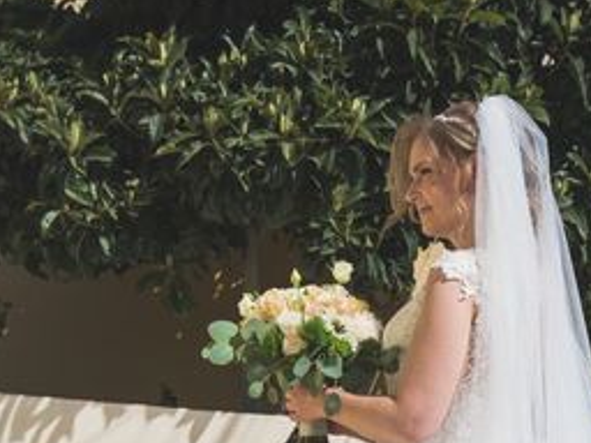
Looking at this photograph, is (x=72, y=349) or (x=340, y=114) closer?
(x=340, y=114)

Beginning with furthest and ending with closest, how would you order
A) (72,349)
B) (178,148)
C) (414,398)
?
(72,349) → (178,148) → (414,398)

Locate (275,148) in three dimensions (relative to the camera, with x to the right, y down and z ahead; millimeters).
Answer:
(-119, -452, 8085)

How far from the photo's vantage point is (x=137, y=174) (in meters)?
8.62

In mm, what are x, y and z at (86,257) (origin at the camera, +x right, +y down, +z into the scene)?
(-1374, 236, 8707)

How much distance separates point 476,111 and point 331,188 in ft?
17.1

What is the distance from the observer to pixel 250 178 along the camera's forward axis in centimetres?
815

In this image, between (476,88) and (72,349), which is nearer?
(476,88)

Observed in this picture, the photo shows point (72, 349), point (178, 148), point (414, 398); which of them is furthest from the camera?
point (72, 349)

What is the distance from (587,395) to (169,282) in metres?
6.03

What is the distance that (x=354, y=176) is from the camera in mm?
8189

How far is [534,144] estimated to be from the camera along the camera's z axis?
9.96 feet

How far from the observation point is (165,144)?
813 centimetres

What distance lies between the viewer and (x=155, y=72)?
27.7ft

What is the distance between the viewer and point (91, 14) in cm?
925

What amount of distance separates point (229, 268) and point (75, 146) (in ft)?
6.81

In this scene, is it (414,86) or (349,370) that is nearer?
(349,370)

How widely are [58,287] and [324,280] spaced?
10.2 feet

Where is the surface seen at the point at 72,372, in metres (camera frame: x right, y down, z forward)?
(-1.81, 1.23, 10.77)

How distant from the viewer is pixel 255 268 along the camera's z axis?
30.0 feet

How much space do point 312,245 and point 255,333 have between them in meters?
5.21

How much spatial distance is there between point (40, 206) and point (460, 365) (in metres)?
6.07

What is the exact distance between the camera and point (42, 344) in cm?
1077
